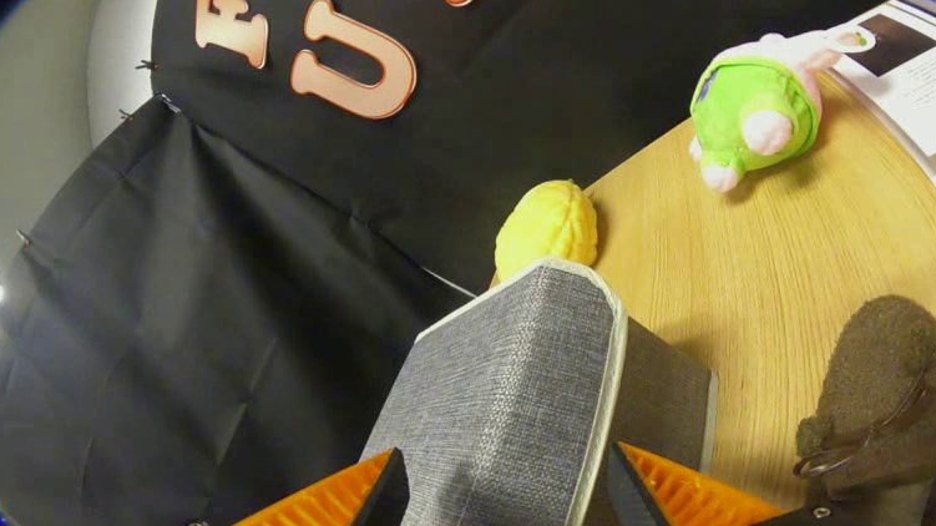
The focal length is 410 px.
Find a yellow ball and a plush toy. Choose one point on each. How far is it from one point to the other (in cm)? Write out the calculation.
Yellow ball: pixel (550, 226), depth ≈ 47.3 cm
Plush toy: pixel (755, 101), depth ≈ 22.9 cm
Difference in the image plane ≈ 15.0 cm
Depth difference = 47.3 - 22.9 = 24.4 cm
Straight-line distance = √(difference in the image plane² + depth difference²) = √(15.0² + 24.4²) = 28.6 cm
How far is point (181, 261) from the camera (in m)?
0.835
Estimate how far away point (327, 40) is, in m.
0.631
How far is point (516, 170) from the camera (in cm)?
78.1
